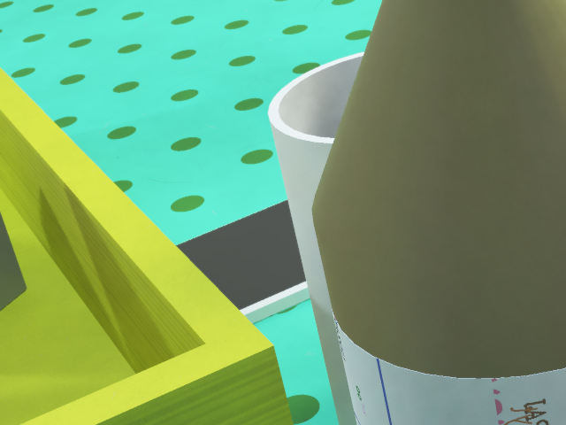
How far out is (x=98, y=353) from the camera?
1.548 ft

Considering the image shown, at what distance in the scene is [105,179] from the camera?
43.6 centimetres

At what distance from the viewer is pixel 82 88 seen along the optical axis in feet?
2.474

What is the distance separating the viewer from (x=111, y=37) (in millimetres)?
834

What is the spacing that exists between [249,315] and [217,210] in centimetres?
10.7

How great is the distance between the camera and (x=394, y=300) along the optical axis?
0.211 metres

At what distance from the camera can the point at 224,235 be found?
0.525 meters

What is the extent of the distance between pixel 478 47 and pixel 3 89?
380 millimetres

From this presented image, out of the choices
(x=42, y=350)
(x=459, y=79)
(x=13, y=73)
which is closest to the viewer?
(x=459, y=79)

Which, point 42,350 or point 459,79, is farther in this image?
point 42,350

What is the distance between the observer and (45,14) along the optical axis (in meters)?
0.918

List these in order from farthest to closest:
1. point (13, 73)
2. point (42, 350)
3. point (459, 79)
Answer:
1. point (13, 73)
2. point (42, 350)
3. point (459, 79)

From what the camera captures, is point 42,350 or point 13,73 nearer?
point 42,350

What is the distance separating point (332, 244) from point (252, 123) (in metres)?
0.435

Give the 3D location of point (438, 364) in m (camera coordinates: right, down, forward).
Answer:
(0.027, 0.026, 0.213)

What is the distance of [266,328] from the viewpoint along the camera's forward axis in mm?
469

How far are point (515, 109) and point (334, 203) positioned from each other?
0.038 meters

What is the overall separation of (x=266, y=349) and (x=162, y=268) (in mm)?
62

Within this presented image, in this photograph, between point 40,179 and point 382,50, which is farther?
point 40,179

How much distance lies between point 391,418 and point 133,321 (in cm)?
20.1

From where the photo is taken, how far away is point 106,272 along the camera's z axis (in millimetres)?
429

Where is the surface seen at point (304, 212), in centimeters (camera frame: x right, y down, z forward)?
(0.6, 0.0, 35.1)

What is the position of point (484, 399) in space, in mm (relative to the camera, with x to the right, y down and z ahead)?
(35, 32, 212)
